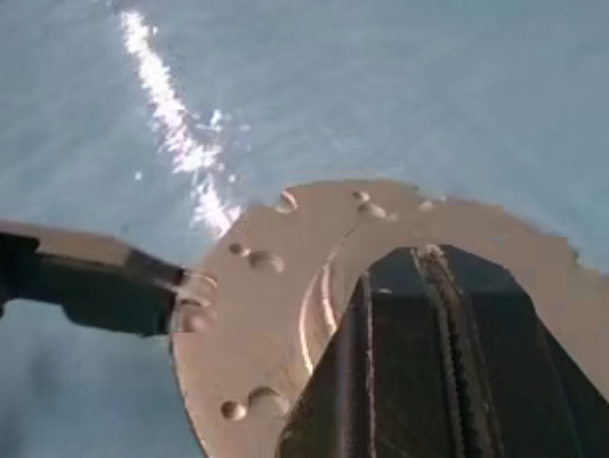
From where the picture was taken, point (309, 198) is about 13.4 cm away.
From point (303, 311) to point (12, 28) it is 40.0 cm.
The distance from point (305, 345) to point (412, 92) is 19.6 cm.
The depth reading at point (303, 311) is 11.4 cm.
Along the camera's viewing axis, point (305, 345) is 10.9 cm out.
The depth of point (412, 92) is 28.9 cm.
